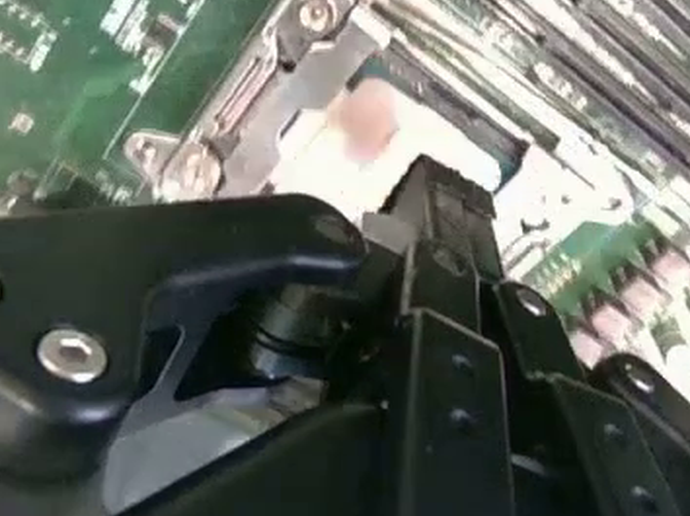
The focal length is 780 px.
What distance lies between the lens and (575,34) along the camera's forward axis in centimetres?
15.9

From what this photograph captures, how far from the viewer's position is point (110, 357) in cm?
7.6

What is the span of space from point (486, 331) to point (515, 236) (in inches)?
2.59

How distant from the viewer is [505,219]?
0.591 ft

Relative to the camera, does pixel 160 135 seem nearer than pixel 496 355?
No

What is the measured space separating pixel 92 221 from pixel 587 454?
6.4 centimetres

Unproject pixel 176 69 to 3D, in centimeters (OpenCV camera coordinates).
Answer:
(-3.7, -4.1, 17.0)

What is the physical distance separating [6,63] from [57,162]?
0.081ft

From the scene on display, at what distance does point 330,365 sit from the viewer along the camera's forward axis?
0.381ft

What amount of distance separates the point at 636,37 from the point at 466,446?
11.2cm

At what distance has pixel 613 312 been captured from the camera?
194 millimetres

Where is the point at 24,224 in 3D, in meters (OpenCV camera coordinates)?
(-0.035, -0.004, 0.087)

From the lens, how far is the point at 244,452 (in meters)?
0.08

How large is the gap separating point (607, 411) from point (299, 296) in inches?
1.75

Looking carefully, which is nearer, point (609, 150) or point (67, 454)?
point (67, 454)

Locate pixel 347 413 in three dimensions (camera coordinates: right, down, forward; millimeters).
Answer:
(0, 18, 89)

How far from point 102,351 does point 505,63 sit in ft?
0.38

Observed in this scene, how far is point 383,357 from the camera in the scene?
0.335ft

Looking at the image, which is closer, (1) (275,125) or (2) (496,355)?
(2) (496,355)

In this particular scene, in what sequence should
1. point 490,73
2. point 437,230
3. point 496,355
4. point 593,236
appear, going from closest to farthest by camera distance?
point 496,355 → point 437,230 → point 490,73 → point 593,236

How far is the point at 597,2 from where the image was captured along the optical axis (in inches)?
6.09

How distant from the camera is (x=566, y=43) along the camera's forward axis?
0.524ft

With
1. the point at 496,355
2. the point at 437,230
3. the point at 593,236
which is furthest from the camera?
the point at 593,236
